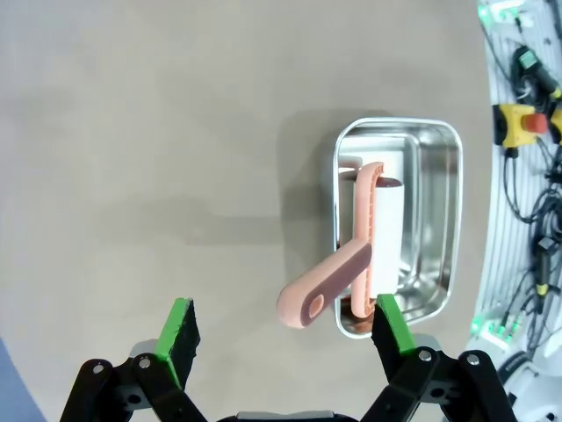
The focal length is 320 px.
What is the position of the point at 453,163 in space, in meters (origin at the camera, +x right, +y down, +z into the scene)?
(0.154, -0.047, 0.253)

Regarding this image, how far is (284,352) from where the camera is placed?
311 millimetres

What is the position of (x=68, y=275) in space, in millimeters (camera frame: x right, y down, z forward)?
(-193, 54, 241)

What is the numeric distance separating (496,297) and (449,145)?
0.537 m

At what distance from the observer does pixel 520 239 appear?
0.572m

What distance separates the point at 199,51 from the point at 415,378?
260mm

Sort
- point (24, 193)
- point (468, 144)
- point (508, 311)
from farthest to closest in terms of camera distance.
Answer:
1. point (508, 311)
2. point (468, 144)
3. point (24, 193)

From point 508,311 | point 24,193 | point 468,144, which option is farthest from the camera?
point 508,311

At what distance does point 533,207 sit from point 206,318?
71.2 centimetres

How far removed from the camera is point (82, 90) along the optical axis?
21.3cm

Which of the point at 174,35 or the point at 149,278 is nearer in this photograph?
the point at 174,35

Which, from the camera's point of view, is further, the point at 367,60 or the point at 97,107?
the point at 367,60

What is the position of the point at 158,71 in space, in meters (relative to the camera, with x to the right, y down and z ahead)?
(-0.099, -0.117, 0.227)

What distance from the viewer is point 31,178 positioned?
0.215m

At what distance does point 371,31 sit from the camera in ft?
0.855

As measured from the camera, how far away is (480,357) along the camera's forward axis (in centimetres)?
8.6

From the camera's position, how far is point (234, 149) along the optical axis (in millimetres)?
256

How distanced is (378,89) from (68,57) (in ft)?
0.922

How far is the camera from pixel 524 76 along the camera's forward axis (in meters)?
0.459

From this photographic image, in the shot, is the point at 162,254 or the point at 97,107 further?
the point at 162,254

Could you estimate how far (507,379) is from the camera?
45.2cm

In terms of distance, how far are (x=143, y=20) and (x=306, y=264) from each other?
0.861 feet

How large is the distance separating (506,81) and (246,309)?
2.051 feet
